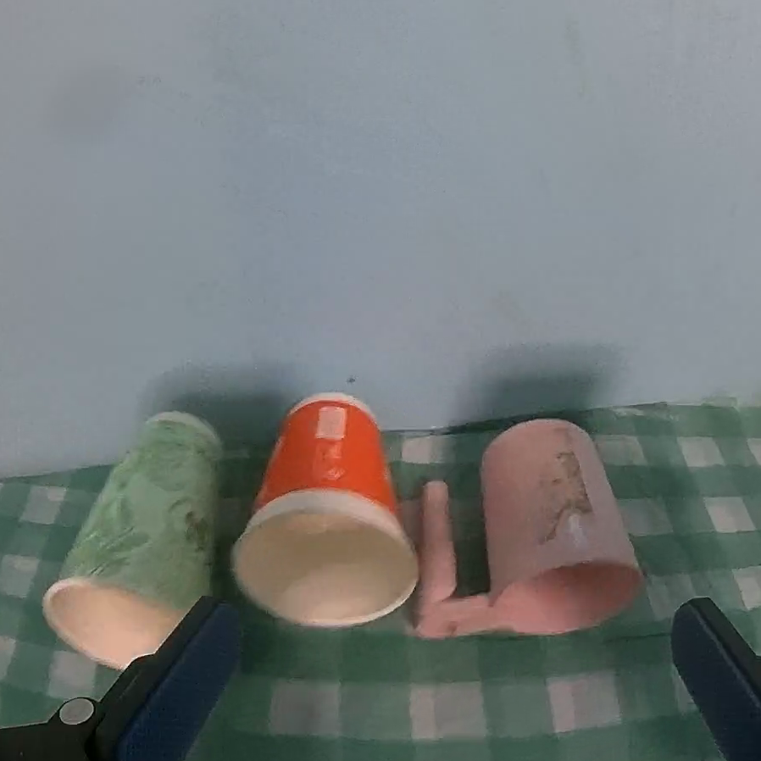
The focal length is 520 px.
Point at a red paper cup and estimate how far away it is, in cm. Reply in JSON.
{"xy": [322, 552], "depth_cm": 27.2}
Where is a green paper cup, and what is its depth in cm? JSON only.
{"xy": [139, 563], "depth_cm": 18.7}
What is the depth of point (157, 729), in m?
0.066
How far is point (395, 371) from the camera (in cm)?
31.9
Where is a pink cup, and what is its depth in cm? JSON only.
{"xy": [563, 559], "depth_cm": 21.4}
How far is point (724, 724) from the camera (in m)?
0.073
